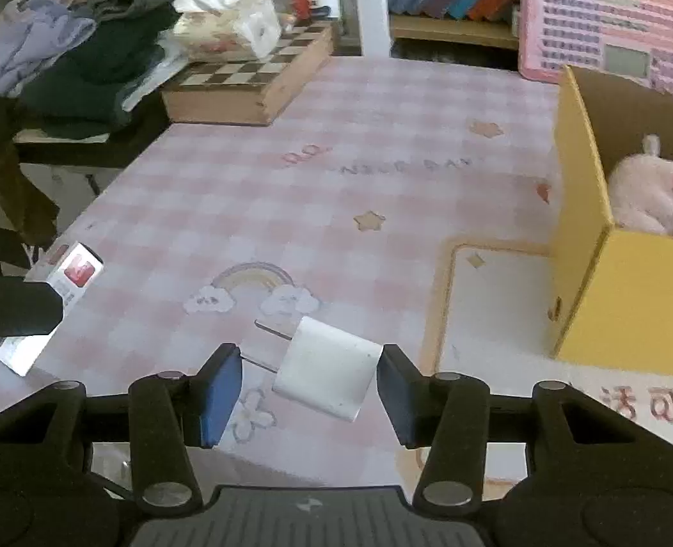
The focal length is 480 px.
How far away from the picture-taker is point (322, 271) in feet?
1.21

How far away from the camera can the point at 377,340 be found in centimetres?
32.1

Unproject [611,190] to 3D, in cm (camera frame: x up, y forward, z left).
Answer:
(6.1, 32.3, -21.5)

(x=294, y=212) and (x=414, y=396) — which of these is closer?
(x=414, y=396)

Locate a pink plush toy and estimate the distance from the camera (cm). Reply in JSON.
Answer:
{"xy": [643, 192], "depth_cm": 30.4}

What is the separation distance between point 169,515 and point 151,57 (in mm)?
669

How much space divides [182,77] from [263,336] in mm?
408

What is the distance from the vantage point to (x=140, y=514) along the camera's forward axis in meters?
0.05

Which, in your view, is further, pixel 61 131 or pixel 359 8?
pixel 359 8

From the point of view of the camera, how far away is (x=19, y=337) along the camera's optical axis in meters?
0.13

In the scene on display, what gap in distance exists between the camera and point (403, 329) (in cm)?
32.7

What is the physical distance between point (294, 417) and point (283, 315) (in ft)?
0.27

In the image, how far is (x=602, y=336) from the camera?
10.40 inches

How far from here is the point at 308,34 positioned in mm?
634

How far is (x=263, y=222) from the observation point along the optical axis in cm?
41.7

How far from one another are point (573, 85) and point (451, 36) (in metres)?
0.38

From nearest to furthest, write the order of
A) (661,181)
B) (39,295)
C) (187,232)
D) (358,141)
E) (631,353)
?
1. (39,295)
2. (631,353)
3. (661,181)
4. (187,232)
5. (358,141)

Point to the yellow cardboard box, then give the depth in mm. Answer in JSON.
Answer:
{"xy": [668, 302], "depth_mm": 227}

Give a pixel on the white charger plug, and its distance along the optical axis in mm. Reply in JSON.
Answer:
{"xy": [326, 376], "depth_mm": 136}

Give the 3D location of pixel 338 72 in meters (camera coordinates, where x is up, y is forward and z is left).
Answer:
(0.283, 0.634, -0.005)
